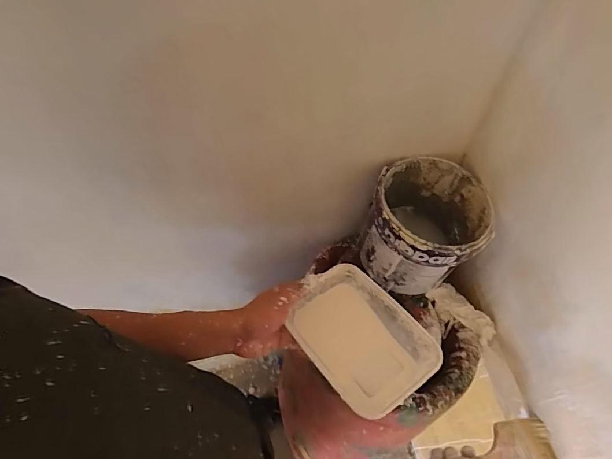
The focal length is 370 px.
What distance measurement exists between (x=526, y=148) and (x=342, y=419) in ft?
1.776

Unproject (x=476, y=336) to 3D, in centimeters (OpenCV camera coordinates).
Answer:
(29.2, 18.4, 63.8)

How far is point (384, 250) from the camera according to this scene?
0.598 m

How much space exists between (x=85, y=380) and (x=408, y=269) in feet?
1.532

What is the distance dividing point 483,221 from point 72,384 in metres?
0.563

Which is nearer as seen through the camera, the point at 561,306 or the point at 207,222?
the point at 561,306

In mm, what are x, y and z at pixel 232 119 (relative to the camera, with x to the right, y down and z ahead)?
(-103, -153, 519)

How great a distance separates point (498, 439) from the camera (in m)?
0.547

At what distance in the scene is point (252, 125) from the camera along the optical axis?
53.2 centimetres

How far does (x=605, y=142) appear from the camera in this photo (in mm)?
388

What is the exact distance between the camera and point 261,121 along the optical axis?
52.5 centimetres

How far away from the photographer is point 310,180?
2.050 ft

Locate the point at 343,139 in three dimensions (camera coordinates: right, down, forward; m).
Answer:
(0.057, -0.138, 0.571)

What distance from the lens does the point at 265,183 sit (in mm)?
625

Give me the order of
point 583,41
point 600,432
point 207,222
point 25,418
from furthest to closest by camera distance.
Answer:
point 207,222, point 600,432, point 583,41, point 25,418

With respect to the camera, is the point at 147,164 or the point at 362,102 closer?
the point at 362,102

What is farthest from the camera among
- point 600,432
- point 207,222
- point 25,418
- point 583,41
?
point 207,222

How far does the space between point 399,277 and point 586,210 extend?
0.274 metres

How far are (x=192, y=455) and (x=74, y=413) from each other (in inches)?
4.35

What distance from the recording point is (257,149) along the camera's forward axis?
0.571 metres

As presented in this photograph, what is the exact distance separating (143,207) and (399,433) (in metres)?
0.599

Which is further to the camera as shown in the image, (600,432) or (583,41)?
(600,432)

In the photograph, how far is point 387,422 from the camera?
586 millimetres
